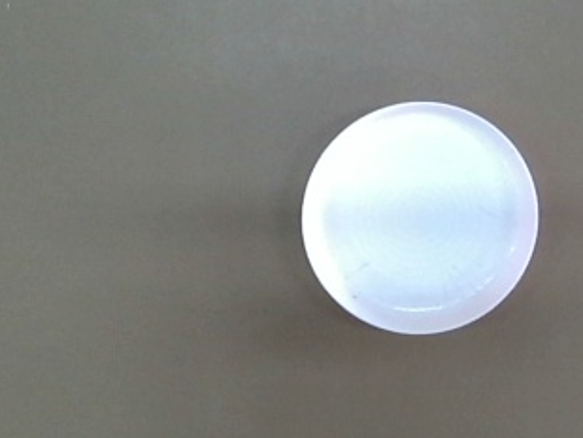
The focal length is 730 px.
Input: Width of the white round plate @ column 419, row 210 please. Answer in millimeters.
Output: 185 mm.
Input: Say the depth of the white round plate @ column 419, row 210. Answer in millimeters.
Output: 586 mm.
